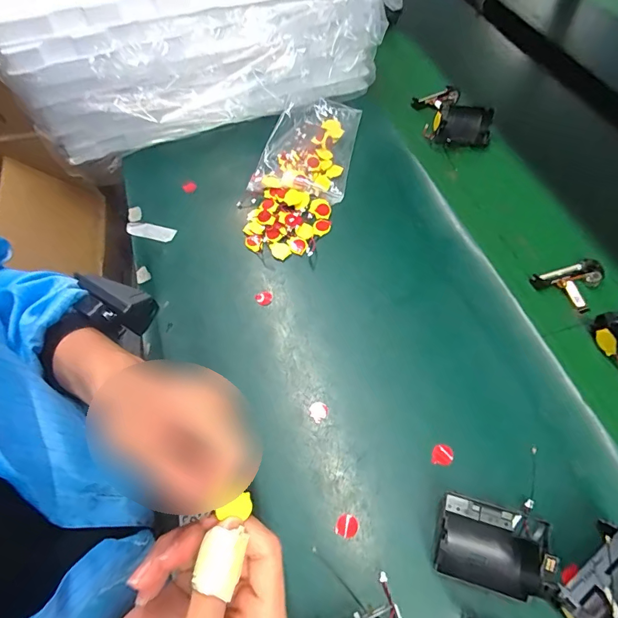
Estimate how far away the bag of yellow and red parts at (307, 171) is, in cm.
51.7
